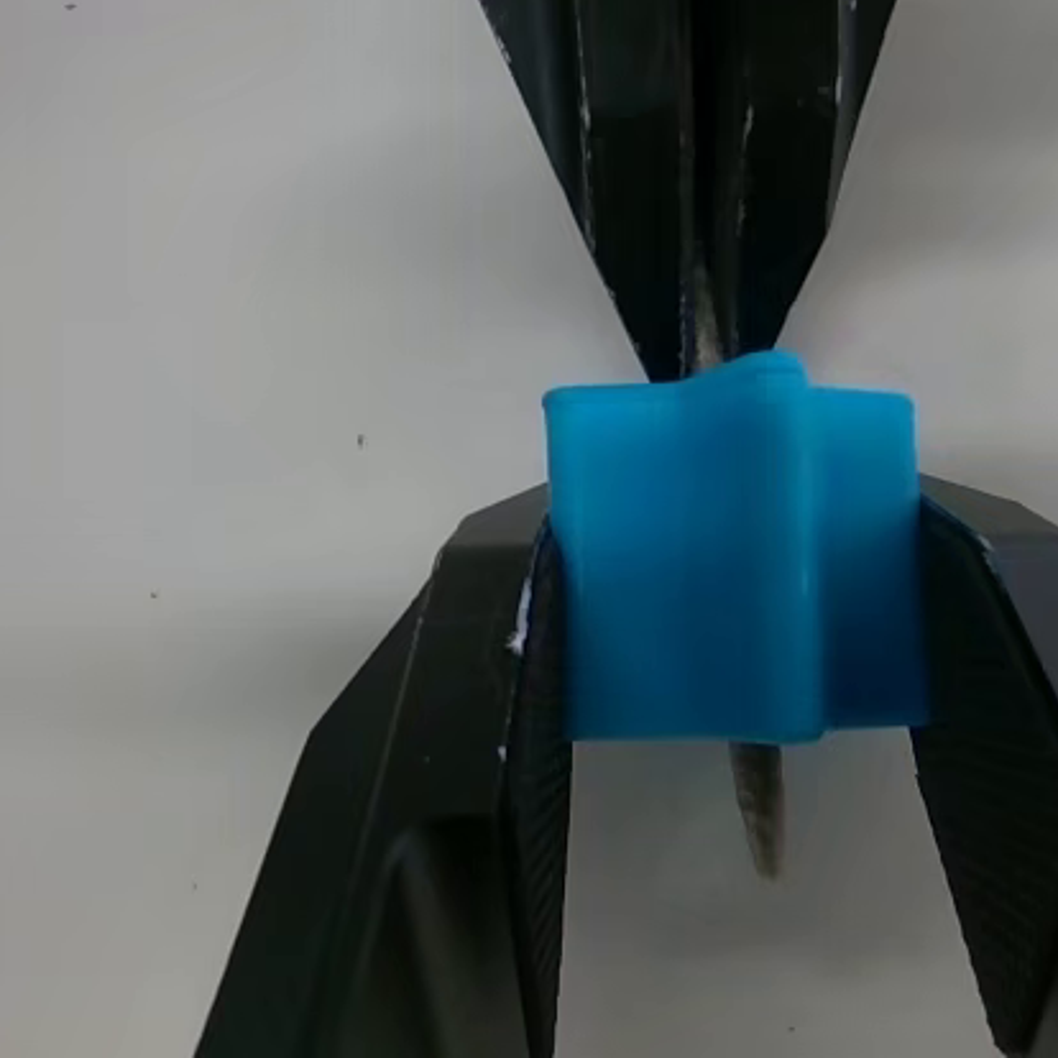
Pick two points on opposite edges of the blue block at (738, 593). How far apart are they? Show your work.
True span ≈ 2.9 cm
Edges: (727, 366), (746, 738)
Span in the image = √((746 - 727)² + (738 - 366)²) = 372 px
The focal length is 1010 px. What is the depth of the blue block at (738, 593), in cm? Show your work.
Distance = focal length × true span / span in the image = 1010 × 2.9 / 372 = 7.9 cm
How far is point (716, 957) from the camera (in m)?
0.08
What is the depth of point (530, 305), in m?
0.10
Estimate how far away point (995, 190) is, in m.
0.11
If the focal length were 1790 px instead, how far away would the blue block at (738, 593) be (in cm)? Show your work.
Distance = focal length × true span / span in the image = 1790 × 2.9 / 372 = 14.0 cm
